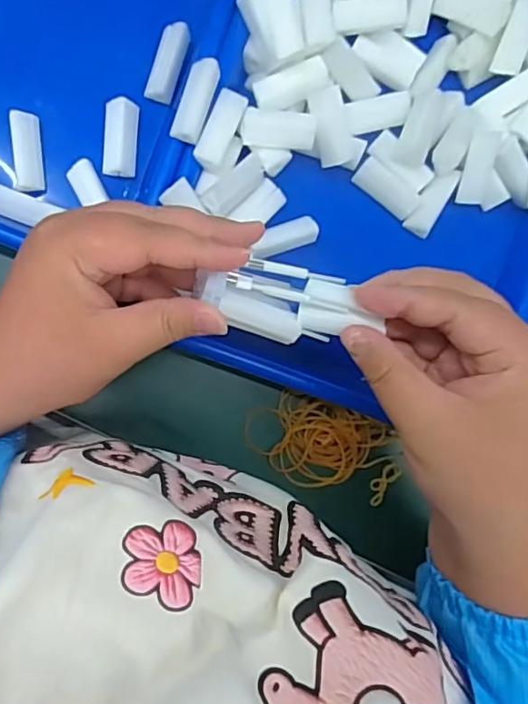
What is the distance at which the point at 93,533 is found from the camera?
20.9 cm

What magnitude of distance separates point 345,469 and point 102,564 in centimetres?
22.3

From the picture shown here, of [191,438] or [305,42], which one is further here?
[191,438]

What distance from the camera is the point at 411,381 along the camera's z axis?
283 mm

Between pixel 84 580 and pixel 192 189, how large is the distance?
23.9cm

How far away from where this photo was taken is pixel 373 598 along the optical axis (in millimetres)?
240

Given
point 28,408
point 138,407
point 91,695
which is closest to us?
point 91,695

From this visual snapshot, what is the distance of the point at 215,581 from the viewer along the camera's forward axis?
0.22 metres

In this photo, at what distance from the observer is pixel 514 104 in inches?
15.66

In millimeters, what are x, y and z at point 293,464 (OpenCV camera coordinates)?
(19, 78, 392)

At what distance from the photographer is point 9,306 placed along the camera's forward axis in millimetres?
259

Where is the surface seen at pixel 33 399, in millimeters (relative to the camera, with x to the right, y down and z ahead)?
(-111, 23, 262)

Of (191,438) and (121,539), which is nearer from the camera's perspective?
(121,539)

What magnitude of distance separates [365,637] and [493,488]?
0.10m

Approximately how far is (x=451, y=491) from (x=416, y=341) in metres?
0.08

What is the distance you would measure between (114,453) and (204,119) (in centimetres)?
20.8

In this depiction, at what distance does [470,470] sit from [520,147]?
23.9 centimetres

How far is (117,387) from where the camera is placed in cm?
38.7

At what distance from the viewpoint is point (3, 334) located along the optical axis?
0.849 ft

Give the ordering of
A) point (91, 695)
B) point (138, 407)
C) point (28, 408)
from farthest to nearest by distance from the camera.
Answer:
point (138, 407), point (28, 408), point (91, 695)

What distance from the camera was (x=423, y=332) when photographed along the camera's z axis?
31.0cm

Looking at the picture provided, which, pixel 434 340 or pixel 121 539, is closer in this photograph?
pixel 121 539

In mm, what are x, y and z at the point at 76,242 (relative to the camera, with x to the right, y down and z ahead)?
(-84, -49, 250)
